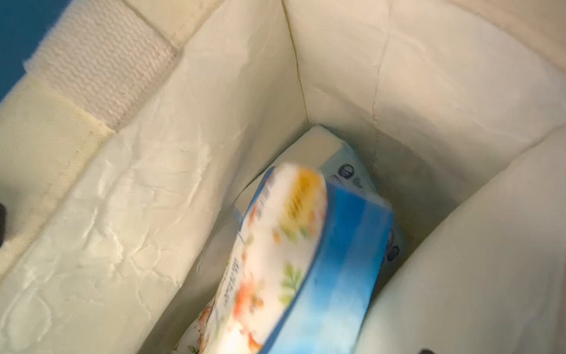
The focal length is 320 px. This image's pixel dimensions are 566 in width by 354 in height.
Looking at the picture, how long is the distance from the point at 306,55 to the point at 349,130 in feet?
0.183

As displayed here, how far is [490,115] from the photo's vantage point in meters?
0.123

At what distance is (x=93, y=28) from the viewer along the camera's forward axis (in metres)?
0.111

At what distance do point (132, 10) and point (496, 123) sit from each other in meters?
0.139

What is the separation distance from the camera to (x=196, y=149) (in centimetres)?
15.3

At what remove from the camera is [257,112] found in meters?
0.181

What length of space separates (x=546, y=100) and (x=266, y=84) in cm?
12.1

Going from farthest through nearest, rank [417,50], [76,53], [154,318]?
1. [154,318]
2. [417,50]
3. [76,53]

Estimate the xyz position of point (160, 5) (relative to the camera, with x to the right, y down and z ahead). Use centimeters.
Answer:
(-4.5, -5.8, 12.2)

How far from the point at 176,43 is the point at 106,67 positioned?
0.027 meters

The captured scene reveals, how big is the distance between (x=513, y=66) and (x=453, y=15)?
2.5 centimetres

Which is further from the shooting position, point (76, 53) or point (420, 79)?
point (420, 79)

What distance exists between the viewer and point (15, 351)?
11.9 cm

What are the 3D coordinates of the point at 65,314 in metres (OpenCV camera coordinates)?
(-0.091, 0.054, 0.129)

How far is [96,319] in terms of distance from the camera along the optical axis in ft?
0.458

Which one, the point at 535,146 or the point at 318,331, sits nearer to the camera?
the point at 535,146

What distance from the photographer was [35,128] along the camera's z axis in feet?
0.352

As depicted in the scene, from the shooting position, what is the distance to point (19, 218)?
0.108m

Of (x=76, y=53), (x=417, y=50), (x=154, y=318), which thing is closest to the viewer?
(x=76, y=53)

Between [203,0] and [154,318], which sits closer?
[203,0]

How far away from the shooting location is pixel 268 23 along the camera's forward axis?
0.506 ft

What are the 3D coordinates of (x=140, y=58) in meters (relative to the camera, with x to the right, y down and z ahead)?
(-0.053, -0.040, 0.121)
